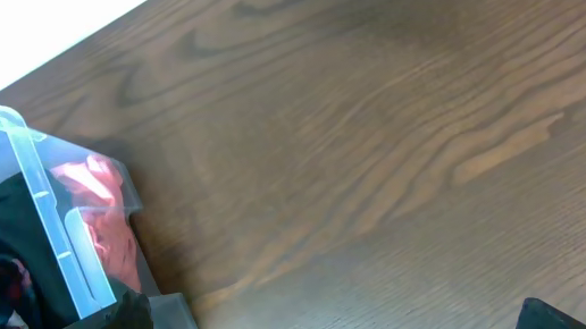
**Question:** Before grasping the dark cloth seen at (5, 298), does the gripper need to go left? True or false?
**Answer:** True

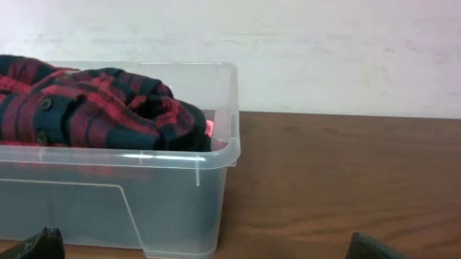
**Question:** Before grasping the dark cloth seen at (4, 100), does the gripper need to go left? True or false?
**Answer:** True

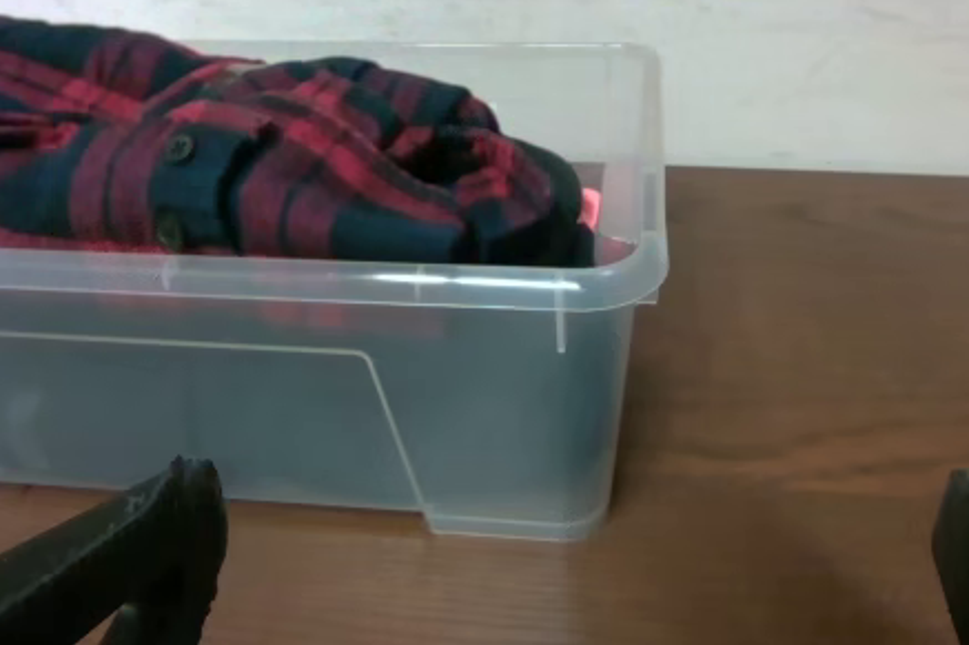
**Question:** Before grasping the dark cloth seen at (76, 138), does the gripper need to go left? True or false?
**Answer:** True

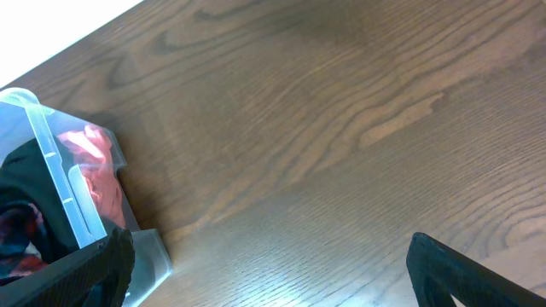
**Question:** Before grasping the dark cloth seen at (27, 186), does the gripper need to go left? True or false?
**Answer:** True

